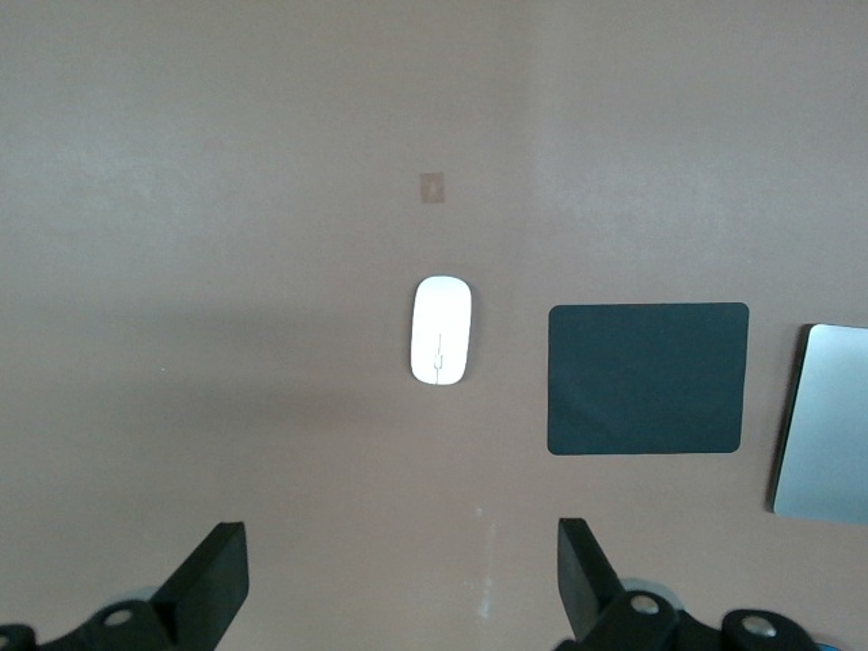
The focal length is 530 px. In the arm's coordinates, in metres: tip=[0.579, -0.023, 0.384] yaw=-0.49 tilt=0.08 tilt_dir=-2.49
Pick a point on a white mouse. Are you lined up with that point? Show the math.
White mouse: at (441, 308)
Spot straight below the gripper: (440, 332)
Error right in the image ≈ 0.002 m
Error up in the image ≈ 0.025 m
Image right, in the arm's axes = (cos(yaw), sin(yaw)) = (cos(-0.49), sin(-0.49)) = (0.882, -0.471)
Image up, in the arm's axes = (-sin(yaw), cos(yaw)) = (0.471, 0.882)
Move = error right * image right + error up * image up = 0.002 * (0.882, -0.471) + 0.025 * (0.471, 0.882) = (0.014, 0.021) m
Target = tip + move = (0.579, -0.023) + (0.014, 0.021) = (0.593, -0.002) m
Length of the move = sqrt(0.014^2 + 0.021^2) = 0.025 m
Lined up (within 0.02 m)? 0.025 >= 0.02, so no
